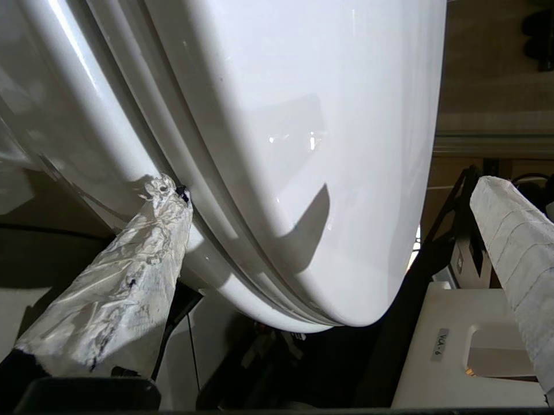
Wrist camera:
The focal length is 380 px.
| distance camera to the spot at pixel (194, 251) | 153 millimetres. |
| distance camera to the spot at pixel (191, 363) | 423 millimetres. |
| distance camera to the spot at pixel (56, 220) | 517 millimetres. |
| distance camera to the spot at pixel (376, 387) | 329 millimetres. |
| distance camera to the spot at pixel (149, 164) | 126 millimetres. |
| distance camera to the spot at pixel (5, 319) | 498 millimetres. |
